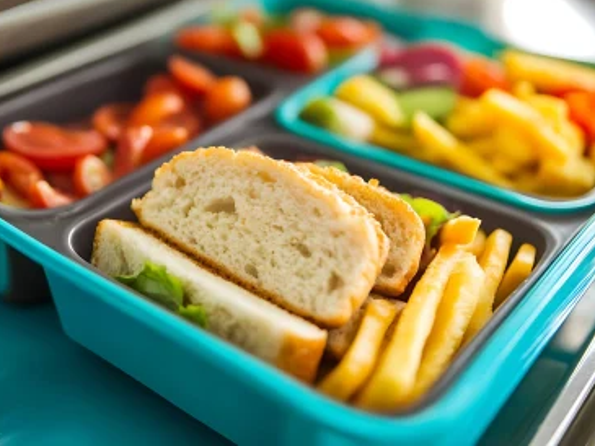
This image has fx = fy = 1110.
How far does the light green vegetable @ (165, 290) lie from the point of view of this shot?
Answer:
40.0 cm
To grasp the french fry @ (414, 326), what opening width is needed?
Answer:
1.1 cm
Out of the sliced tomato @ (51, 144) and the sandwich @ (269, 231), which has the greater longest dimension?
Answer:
the sandwich
